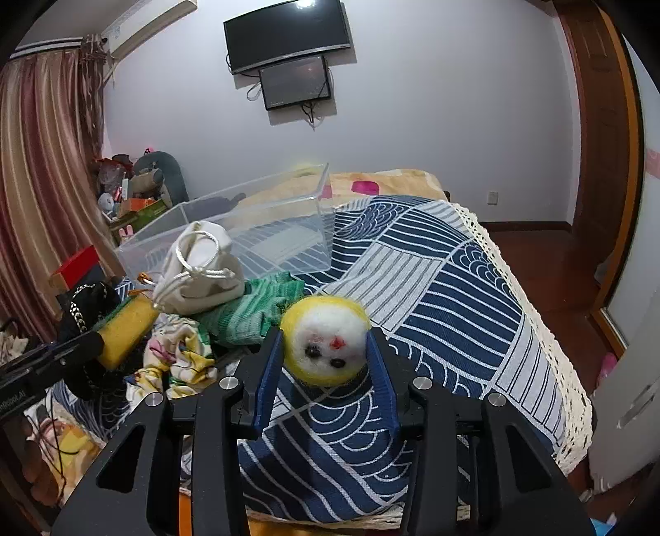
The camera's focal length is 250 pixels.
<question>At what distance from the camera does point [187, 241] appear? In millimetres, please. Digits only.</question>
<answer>155</answer>
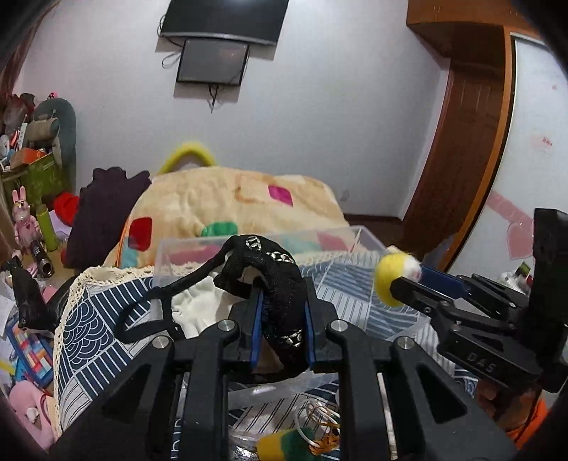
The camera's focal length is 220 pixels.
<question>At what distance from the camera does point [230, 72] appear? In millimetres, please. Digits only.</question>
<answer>997</answer>
